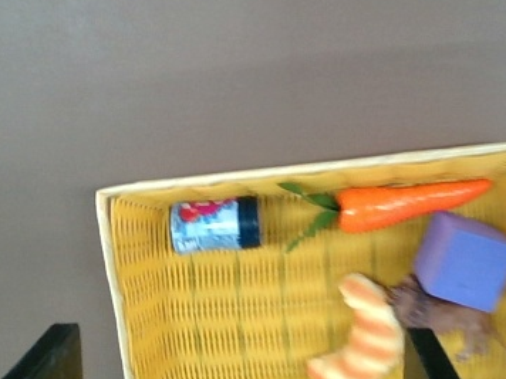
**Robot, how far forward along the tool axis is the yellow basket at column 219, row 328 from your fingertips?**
approx. 36.6 centimetres

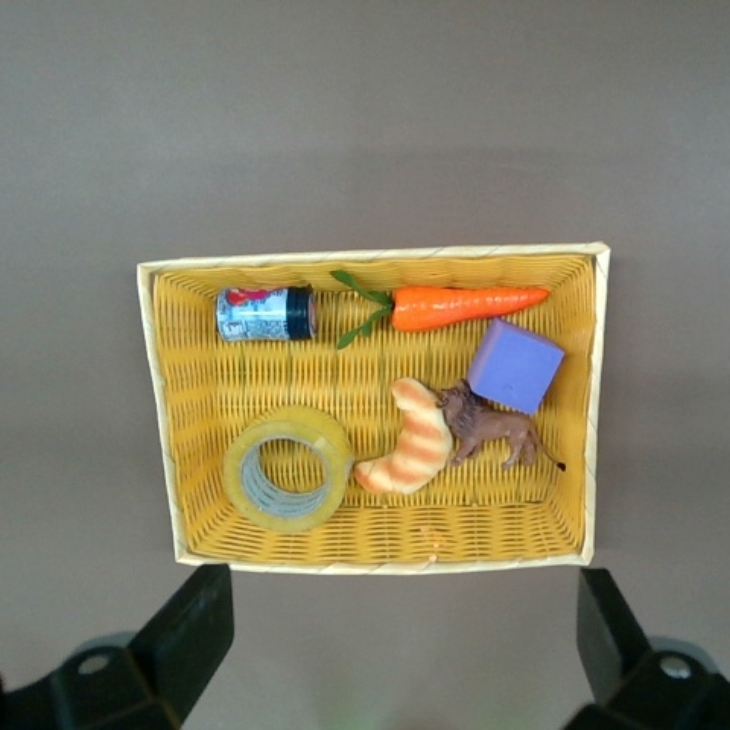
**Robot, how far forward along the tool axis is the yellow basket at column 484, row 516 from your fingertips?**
approx. 40.4 centimetres

